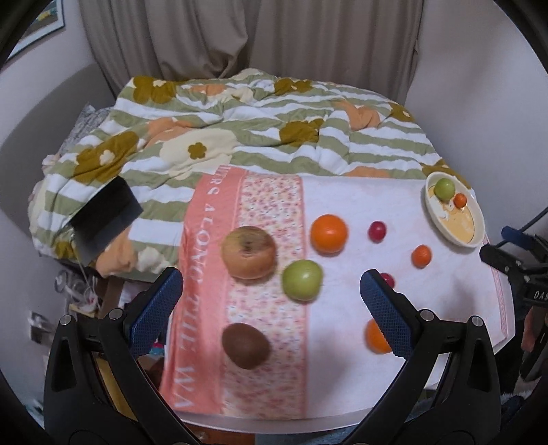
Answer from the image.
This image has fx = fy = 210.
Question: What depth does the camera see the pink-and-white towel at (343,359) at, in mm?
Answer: 219mm.

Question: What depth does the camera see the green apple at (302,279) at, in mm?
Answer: 244mm.

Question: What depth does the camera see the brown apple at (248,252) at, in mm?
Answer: 247mm.

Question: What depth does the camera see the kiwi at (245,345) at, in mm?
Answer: 204mm.

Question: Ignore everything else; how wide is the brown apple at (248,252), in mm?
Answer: 70mm.

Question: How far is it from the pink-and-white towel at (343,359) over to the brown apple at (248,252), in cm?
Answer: 19.8cm.

